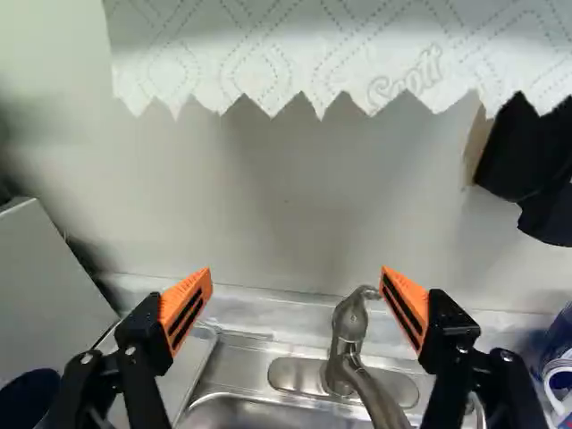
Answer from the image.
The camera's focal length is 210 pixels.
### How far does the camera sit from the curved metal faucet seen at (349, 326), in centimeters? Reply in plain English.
From where the picture was taken, the curved metal faucet seen at (349, 326) is about 28.2 cm away.

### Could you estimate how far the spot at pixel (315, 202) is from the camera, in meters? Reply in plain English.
Measured from the camera, the spot at pixel (315, 202) is 0.329 m away.

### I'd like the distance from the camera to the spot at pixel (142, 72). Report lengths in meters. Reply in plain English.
The distance between the lens and the spot at pixel (142, 72) is 0.097 m.

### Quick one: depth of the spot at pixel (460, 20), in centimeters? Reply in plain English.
From the viewpoint of this photo, the spot at pixel (460, 20) is 7.8 cm away.

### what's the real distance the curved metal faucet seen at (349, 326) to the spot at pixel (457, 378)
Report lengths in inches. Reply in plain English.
The Euclidean distance from the curved metal faucet seen at (349, 326) to the spot at pixel (457, 378) measures 8.0 in.

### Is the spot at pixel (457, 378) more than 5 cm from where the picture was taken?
yes

